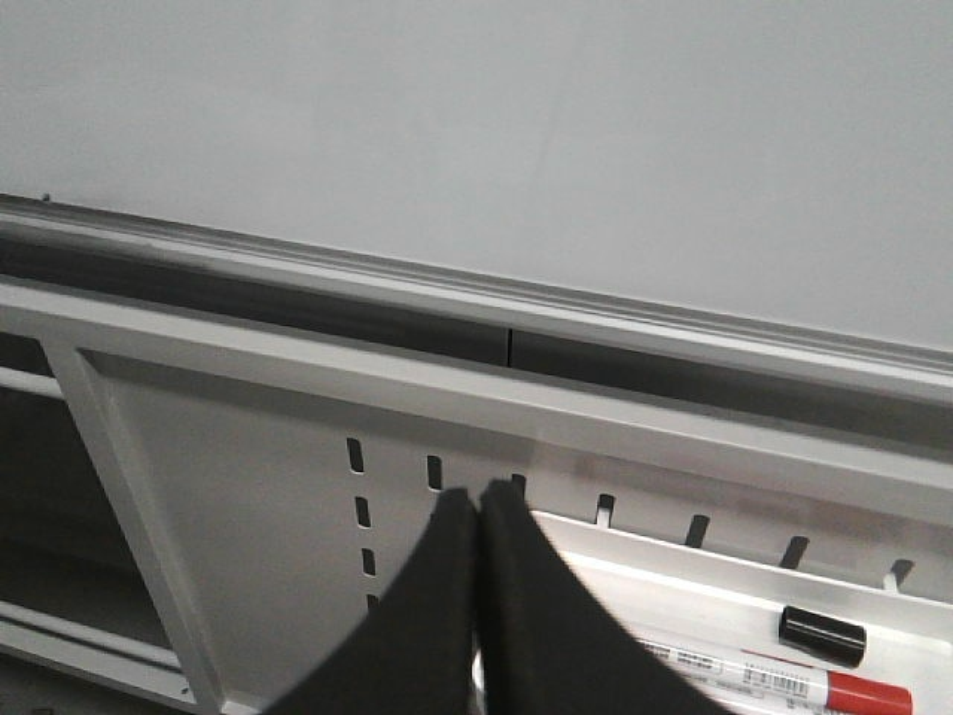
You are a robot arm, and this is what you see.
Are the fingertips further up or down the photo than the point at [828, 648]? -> up
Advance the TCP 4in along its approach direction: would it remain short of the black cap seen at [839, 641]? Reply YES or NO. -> YES
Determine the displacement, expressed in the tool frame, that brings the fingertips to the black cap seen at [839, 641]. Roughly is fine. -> right: 15cm, then down: 16cm, then forward: 15cm
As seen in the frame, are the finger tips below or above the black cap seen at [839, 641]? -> above
